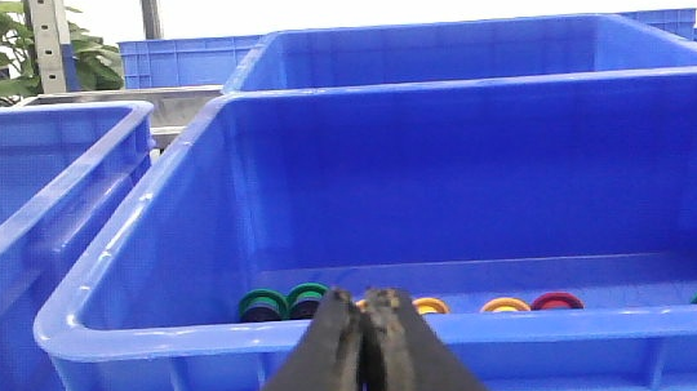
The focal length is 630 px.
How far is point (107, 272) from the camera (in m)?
0.26
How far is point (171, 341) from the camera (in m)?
0.21
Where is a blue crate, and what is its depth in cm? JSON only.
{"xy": [590, 43], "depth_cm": 79.5}
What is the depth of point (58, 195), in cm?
33.0
